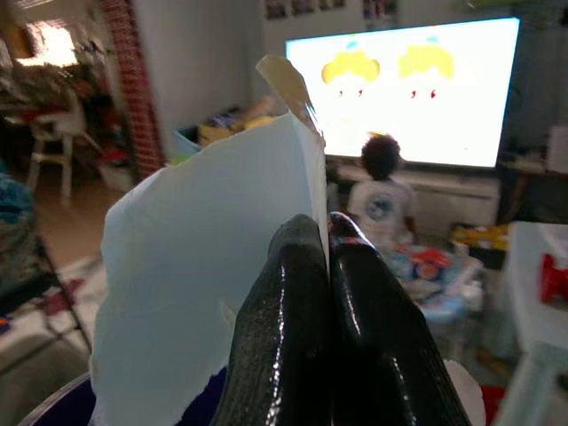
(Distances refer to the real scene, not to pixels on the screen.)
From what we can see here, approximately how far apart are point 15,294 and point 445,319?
1.111 m

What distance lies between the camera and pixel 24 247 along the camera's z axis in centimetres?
101.0

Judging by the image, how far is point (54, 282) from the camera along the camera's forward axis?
3.368 ft

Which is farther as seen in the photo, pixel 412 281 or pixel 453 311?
pixel 412 281

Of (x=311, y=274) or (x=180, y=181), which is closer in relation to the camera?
(x=311, y=274)

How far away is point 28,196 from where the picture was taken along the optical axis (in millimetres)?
968

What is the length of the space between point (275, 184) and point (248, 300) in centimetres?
6.4

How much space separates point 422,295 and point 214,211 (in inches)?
44.75

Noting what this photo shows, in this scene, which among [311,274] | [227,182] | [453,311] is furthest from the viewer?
[453,311]

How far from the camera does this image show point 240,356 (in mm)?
58

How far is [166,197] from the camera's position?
0.439ft

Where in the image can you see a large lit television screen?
(404,89)

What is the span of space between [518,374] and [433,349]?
2.615 ft

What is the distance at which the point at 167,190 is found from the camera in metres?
0.134

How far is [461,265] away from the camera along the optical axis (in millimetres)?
1178

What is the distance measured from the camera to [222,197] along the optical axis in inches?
5.13

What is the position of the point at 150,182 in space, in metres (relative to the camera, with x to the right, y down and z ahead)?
(-0.051, -0.010, 0.136)

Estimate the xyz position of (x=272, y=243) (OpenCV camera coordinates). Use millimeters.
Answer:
(-2, 7, 74)
